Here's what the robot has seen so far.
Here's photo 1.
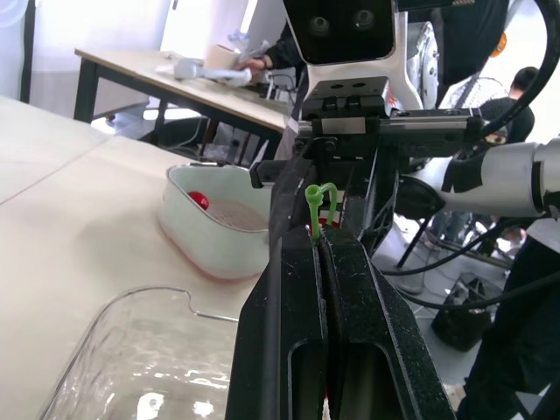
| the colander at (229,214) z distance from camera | 47.1 cm |
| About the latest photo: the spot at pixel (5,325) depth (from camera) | 23.8 cm |
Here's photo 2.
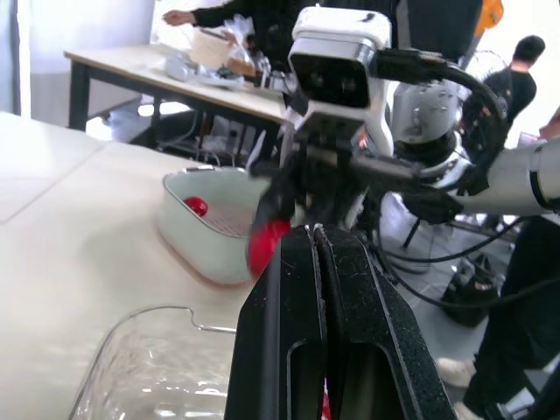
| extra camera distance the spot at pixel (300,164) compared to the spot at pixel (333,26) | 3.3 cm |
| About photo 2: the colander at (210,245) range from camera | 34.7 cm |
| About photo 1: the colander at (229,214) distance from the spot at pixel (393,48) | 35.9 cm |
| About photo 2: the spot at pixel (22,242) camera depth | 34.7 cm |
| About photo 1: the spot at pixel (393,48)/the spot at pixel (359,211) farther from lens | the spot at pixel (393,48) |
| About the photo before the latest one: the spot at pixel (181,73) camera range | 125.1 cm |
